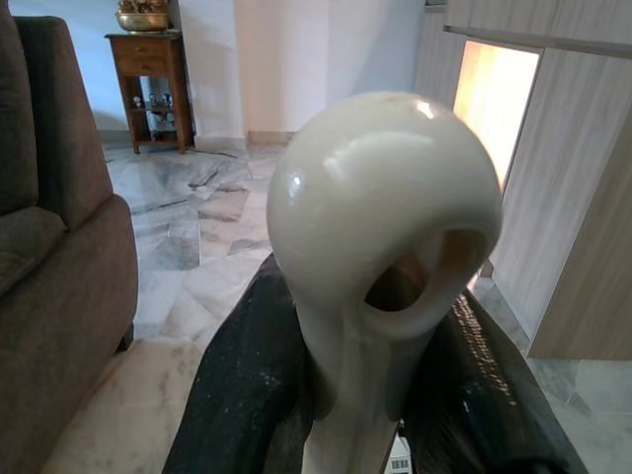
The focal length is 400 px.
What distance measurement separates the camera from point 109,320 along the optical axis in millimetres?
937

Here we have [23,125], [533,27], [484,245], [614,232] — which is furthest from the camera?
[533,27]

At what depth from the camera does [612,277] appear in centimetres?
102.7

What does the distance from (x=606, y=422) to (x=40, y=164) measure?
4.655ft

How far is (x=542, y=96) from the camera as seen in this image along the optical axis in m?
1.149

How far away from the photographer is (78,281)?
82.6 cm

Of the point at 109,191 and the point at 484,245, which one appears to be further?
the point at 109,191

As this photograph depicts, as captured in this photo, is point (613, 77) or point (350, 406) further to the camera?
point (613, 77)

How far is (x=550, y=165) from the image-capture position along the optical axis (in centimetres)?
110.1

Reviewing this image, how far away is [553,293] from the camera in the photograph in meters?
1.054

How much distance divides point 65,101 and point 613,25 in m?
1.202

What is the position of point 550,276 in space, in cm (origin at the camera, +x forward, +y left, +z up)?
(107.7, -62.1, -10.7)

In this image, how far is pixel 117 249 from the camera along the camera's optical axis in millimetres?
937

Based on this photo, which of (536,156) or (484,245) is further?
(536,156)

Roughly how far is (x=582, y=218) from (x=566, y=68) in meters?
0.410

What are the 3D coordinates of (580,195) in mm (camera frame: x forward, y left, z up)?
(976, -636, 101)

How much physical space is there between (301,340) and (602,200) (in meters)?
1.096

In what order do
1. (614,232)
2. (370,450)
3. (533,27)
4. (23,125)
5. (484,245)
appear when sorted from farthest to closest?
(533,27), (614,232), (23,125), (370,450), (484,245)

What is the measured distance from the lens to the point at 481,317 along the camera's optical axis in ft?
0.243

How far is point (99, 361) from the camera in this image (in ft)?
3.050

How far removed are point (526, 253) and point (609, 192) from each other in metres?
0.322

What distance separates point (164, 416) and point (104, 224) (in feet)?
1.590

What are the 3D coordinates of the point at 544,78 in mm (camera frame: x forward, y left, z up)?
(1148, -646, 454)
